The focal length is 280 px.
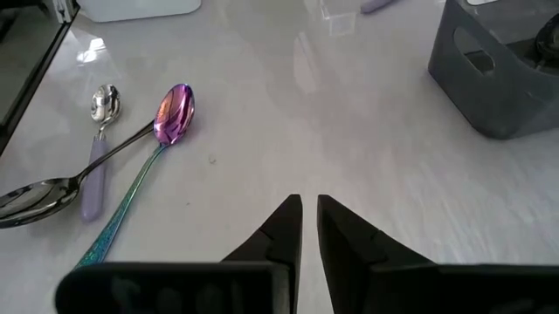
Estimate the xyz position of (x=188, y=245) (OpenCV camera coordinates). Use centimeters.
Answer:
(-7.6, 7.0, 22.8)

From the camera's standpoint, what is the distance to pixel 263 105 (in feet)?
1.030

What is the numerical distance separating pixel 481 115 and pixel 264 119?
20.7cm

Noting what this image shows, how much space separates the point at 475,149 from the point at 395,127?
0.074 m

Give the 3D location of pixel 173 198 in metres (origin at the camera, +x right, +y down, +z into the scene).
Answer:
(-0.098, 0.035, 0.254)

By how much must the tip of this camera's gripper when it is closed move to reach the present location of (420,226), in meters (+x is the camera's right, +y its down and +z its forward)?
(0.099, 0.035, 0.115)

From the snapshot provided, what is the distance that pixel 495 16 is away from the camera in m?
0.302

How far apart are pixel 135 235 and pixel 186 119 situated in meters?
0.118

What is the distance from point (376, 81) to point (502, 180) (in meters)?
0.158

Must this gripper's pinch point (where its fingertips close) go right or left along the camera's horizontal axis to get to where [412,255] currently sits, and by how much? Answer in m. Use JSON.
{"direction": "right", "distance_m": 0.018}

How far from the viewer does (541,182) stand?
0.781ft

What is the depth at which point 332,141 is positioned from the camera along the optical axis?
27.9 cm

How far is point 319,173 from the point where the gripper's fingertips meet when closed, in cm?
15.2

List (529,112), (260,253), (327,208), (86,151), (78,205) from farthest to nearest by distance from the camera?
(86,151), (78,205), (529,112), (327,208), (260,253)

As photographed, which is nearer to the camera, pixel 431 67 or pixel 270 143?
pixel 270 143

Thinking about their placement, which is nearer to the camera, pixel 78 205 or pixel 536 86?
pixel 536 86

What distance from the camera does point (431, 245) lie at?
0.214 metres

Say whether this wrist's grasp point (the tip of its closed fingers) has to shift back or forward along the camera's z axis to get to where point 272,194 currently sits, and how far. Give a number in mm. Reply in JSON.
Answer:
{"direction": "forward", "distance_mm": 140}

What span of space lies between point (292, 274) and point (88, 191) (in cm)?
26.2

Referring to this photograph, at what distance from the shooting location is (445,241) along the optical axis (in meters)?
0.216

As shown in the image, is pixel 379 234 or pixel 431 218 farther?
pixel 431 218

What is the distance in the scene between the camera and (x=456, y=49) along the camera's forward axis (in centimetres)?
26.7

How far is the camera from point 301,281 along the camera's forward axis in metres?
0.206

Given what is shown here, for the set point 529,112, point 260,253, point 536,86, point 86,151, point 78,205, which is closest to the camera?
point 260,253

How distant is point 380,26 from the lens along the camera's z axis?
1.254 ft

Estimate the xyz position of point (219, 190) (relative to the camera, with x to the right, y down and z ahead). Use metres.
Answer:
(-0.057, 0.028, 0.255)

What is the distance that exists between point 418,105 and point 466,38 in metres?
0.072
